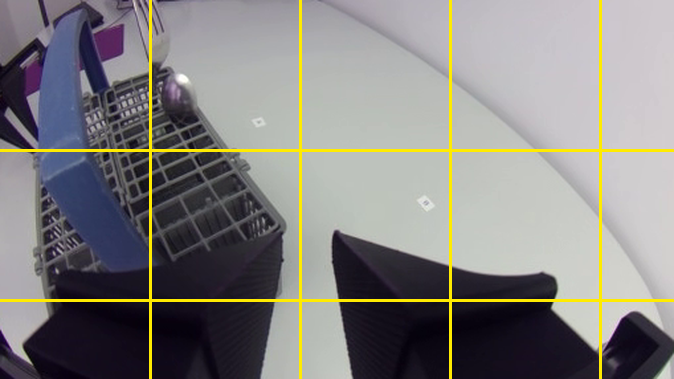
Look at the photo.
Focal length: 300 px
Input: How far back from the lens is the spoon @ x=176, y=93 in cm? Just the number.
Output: 17.2
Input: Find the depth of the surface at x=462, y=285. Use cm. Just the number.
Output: 5.1
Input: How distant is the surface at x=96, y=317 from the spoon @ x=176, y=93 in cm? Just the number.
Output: 17.5
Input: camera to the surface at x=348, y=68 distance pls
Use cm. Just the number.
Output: 50.4
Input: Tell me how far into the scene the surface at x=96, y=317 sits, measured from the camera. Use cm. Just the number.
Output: 3.5
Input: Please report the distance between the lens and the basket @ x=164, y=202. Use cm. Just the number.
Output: 14.9
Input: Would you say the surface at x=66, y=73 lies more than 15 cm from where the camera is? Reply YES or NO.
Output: NO
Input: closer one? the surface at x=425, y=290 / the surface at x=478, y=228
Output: surface at x=425, y=290
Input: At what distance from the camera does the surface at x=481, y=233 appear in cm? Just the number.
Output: 31.5
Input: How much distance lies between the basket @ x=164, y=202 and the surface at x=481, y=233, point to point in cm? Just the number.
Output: 31.3
